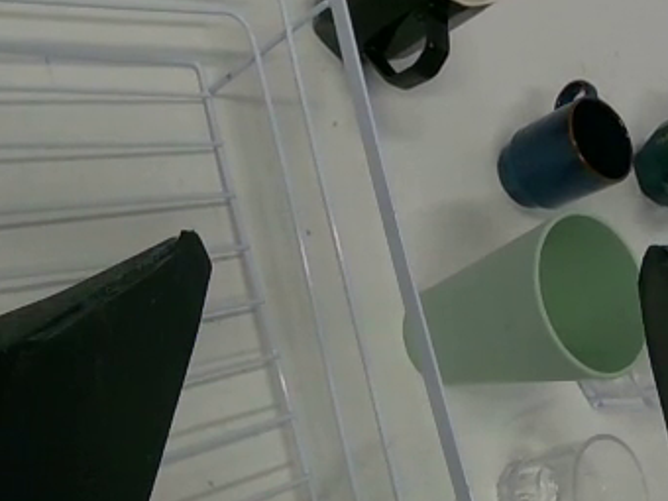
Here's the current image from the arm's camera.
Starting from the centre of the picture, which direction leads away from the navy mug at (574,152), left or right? Left.
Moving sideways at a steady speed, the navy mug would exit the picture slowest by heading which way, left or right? Left.
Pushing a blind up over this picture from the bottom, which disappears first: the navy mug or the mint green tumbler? The mint green tumbler.
